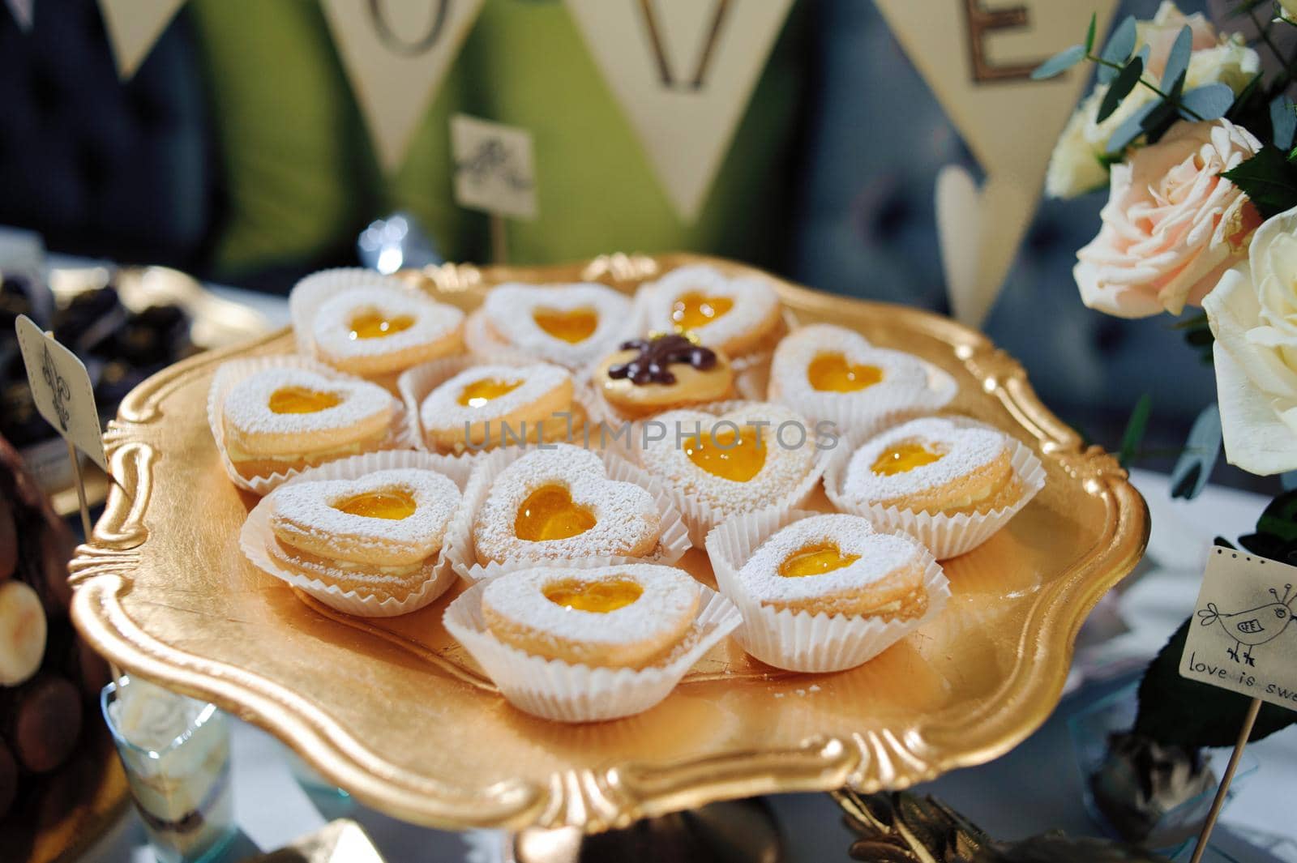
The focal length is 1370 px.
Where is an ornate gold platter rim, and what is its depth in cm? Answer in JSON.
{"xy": [680, 775], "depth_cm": 34.7}
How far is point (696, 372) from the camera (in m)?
0.540
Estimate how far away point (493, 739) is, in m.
0.369
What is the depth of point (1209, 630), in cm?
38.0
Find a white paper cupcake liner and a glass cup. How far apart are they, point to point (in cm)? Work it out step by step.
White paper cupcake liner: pixel (583, 679), depth ≈ 36.9 cm
Glass cup: pixel (174, 767), depth ≈ 44.6 cm
Difference across the image ≈ 14.4 cm
Depth difference = 44.6 − 36.9 = 7.7 cm
Distance = √(difference across the image² + depth difference²) = √(14.4² + 7.7²) = 16.3 cm
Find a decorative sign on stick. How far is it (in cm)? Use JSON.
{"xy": [64, 400], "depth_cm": 42.9}
